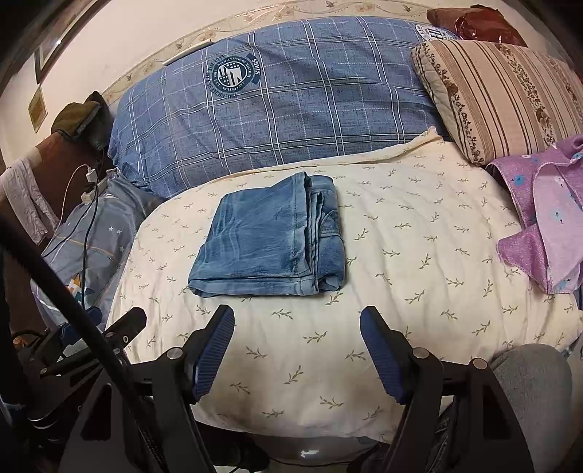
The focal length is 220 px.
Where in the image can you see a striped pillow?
(503, 95)

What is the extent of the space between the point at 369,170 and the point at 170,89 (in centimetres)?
67.5

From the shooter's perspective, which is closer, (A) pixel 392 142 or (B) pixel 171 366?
(B) pixel 171 366

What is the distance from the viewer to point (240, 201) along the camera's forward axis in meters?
0.378

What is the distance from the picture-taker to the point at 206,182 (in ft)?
2.105

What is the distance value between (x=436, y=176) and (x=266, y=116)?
18.01 inches

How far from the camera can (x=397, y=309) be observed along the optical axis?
0.245 meters

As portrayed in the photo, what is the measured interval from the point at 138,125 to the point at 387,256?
0.870 metres

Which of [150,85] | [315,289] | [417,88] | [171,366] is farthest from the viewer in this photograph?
[150,85]

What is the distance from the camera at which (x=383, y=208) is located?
0.370 metres

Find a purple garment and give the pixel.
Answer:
(547, 211)

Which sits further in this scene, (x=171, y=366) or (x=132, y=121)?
(x=132, y=121)

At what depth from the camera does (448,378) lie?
5.7 cm

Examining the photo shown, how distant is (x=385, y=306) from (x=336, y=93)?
52.2 centimetres

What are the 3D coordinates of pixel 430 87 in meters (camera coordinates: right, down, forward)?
(0.339, -0.386, 0.353)

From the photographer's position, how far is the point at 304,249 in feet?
0.849

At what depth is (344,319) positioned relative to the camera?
0.845 feet

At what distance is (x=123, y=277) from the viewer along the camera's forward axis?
41.7cm

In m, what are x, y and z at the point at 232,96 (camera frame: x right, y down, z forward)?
(-0.166, -0.432, 0.520)
